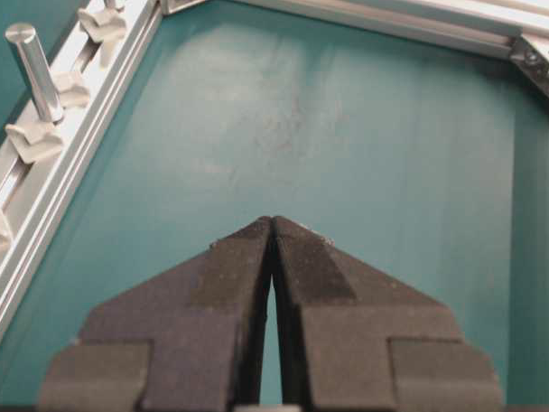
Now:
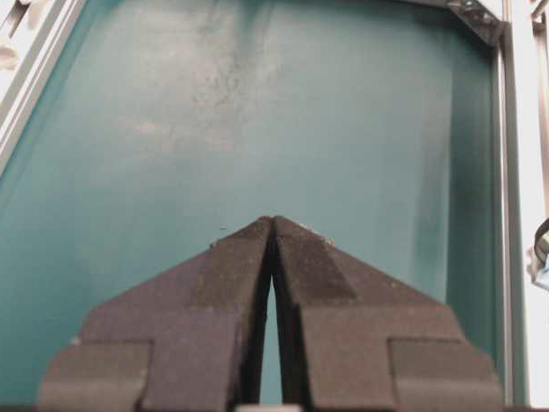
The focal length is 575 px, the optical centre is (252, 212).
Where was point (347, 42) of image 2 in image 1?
[408, 89]
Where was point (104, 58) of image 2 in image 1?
[168, 96]
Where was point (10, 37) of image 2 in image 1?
[81, 73]
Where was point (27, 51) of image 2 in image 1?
[99, 89]
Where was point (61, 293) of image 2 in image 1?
hidden
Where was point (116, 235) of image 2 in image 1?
hidden
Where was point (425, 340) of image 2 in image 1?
on the gripper
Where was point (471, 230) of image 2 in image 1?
[534, 289]
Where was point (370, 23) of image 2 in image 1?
[432, 72]
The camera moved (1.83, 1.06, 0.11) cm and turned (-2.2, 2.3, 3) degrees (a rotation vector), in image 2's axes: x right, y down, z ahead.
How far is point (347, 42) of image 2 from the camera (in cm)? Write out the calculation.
Same point in image 1: (408, 89)
Lens distortion: small
With the camera's turn undone = (408, 89) rotated by (2.2, -2.3, -3) degrees = (378, 60)
Disparity in x = 378 - 347 = 31 px
Pixels from centre = 378 - 252 = 126 px
Depth = (focal length × move right - pixels from centre × move ahead) / disparity = (575 × 1.83 - 126 × 0.11) / 31 = (1052.25 - 13.86) / 31 = 1038.39 / 31 = 33.5 cm
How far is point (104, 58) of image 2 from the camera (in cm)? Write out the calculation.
Same point in image 1: (168, 96)
Lens distortion: small
With the camera's turn undone = (168, 96) rotated by (2.2, -2.3, -3) degrees = (137, 77)
Disparity in x = 137 - 104 = 33 px
Pixels from centre = 137 - 252 = -115 px
Depth = (focal length × move right - pixels from centre × move ahead) / disparity = (575 × 1.83 - (-115) × 0.11) / 33 = (1052.25 - (-12.65)) / 33 = 1064.9 / 33 = 32.3 cm
